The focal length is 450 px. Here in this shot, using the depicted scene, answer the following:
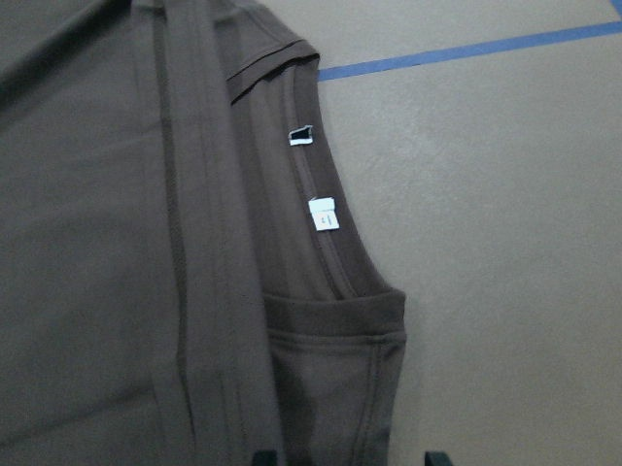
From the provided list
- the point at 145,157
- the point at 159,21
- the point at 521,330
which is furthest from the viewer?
the point at 159,21

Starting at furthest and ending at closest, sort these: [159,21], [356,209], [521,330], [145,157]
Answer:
1. [159,21]
2. [145,157]
3. [356,209]
4. [521,330]

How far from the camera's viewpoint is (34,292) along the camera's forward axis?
23.6 centimetres

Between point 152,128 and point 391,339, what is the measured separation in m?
0.19

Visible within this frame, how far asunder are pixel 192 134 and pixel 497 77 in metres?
0.19

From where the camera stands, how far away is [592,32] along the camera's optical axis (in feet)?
0.93

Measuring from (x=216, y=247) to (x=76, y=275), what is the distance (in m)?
0.08

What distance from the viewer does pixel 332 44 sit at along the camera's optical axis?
0.30 meters

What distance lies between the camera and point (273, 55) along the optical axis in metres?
0.30

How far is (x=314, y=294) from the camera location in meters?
0.22

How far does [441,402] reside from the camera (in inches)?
7.56

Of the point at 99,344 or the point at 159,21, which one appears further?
the point at 159,21

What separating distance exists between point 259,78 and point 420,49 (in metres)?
0.11

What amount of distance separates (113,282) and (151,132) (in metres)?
0.10

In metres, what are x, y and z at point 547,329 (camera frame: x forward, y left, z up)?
(0.202, -0.106, -0.044)

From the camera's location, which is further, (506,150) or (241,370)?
(506,150)

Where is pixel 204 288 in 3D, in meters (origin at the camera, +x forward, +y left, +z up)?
(0.227, 0.054, -0.029)

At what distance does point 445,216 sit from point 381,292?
5.5 centimetres

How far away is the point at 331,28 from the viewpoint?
31.0cm

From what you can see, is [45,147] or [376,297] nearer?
[376,297]

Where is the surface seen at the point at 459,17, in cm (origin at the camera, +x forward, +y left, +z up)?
(30.2, -9.9, 14.4)

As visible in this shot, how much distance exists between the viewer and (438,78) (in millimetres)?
279

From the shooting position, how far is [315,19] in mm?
316
